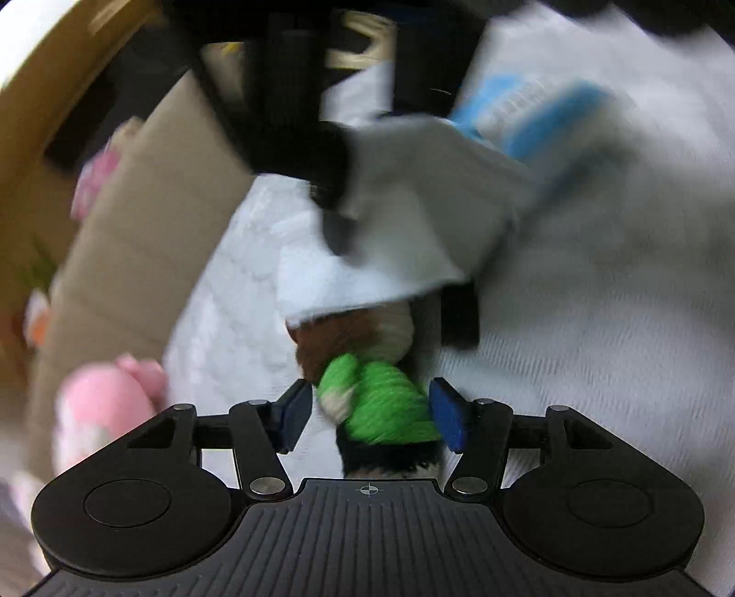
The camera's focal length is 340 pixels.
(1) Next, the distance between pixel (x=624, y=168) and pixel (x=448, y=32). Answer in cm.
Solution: About 11.4 centimetres, straight-line.
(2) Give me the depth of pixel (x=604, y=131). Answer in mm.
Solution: Close to 143 millimetres.
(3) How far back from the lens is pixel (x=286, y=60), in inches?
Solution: Roughly 3.0 inches.
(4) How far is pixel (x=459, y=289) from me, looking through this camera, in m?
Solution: Its depth is about 0.176 metres.
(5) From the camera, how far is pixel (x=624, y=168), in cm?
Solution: Roughly 12.8 centimetres.
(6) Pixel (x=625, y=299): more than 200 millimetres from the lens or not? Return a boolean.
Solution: False
